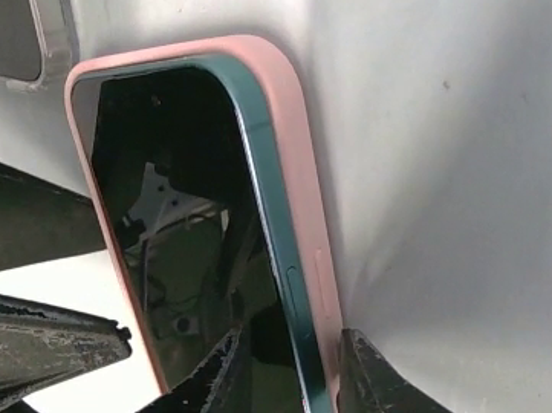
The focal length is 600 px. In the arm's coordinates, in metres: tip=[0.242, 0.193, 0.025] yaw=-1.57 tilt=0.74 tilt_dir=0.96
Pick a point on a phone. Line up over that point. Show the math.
Phone: at (301, 286)
Spot straight below the gripper: (295, 340)
Error right in the image ≈ 0.006 m
Error up in the image ≈ 0.019 m
Image right, in the arm's axes = (cos(yaw), sin(yaw)) = (cos(-1.57), sin(-1.57)) = (0.001, -1.000)
Image up, in the arm's axes = (-sin(yaw), cos(yaw)) = (1.000, 0.001)
Move = error right × image right + error up × image up = 0.006 × (0.001, -1.000) + 0.019 × (1.000, 0.001) = (0.019, -0.006) m
Target = tip + move = (0.242, 0.193) + (0.019, -0.006) = (0.261, 0.187) m
Distance to move = √(0.019² + (-0.006)²) = 0.01992 m
Lined up before the move (within 0.02 m)? 0.01992 < 0.02, so yes
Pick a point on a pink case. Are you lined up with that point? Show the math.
Pink case: at (297, 103)
Spot straight below the gripper: (295, 340)
Error right in the image ≈ -0.001 m
Error up in the image ≈ 0.057 m
Image right, in the arm's axes = (cos(yaw), sin(yaw)) = (cos(-1.57), sin(-1.57)) = (0.001, -1.000)
Image up, in the arm's axes = (-sin(yaw), cos(yaw)) = (1.000, 0.001)
Move = error right × image right + error up × image up = -0.001 × (0.001, -1.000) + 0.057 × (1.000, 0.001) = (0.057, 0.001) m
Target = tip + move = (0.242, 0.193) + (0.057, 0.001) = (0.299, 0.194) m
Distance to move = √(0.057² + 0.001²) = 0.057 m
Lined up (within 0.02 m)? 0.057 ≥ 0.02, so no
